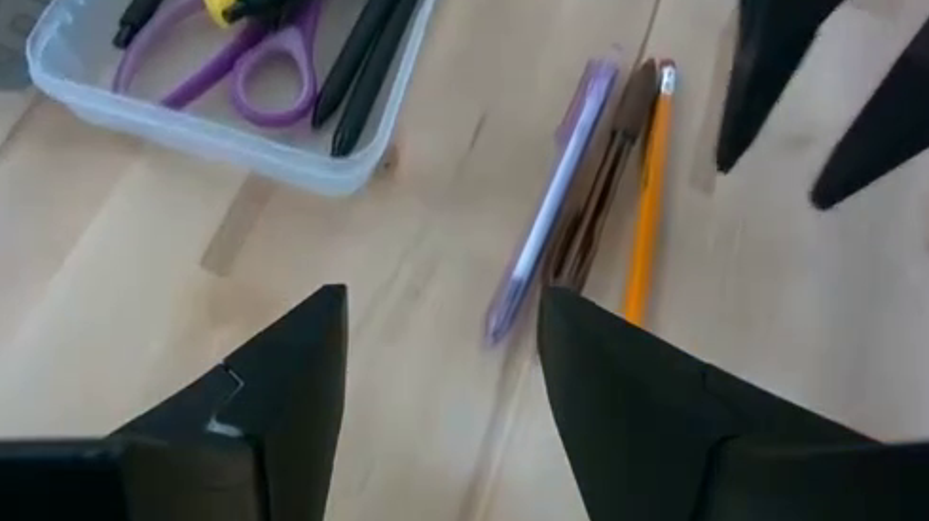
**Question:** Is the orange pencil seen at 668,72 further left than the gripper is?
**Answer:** No

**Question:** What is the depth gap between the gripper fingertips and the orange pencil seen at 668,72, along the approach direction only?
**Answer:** 20.1 cm

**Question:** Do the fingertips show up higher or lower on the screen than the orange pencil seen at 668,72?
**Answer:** Lower

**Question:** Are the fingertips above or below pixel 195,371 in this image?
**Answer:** Above

